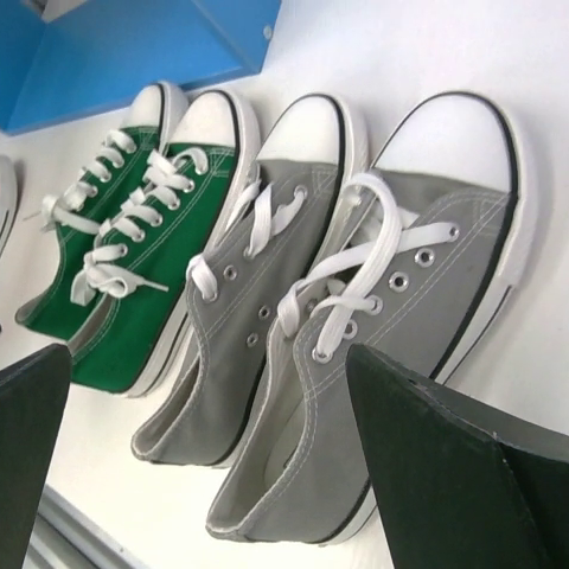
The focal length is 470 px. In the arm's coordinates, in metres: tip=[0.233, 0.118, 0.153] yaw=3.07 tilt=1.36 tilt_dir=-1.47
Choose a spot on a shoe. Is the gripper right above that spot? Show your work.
Shoe: at (430, 263)
Where the gripper would land: (321, 391)
Gap right in the picture ≈ 0.052 m
Gap up in the picture ≈ 0.053 m
Picture right, in the arm's axes = (cos(yaw), sin(yaw)) = (cos(3.07), sin(3.07)) = (-0.997, 0.072)
Picture up, in the arm's axes = (-sin(yaw), cos(yaw)) = (-0.072, -0.997)
Move = gap right × picture right + gap up × picture up = 0.052 × (-0.997, 0.072) + 0.053 × (-0.072, -0.997) = (-0.056, -0.049) m
Target = tip + move = (0.233, 0.118) + (-0.056, -0.049) = (0.177, 0.069) m
Distance to move = √((-0.056)² + (-0.049)²) = 0.074 m
Lined up (within 0.02 m)? 0.074 ≥ 0.02, so no
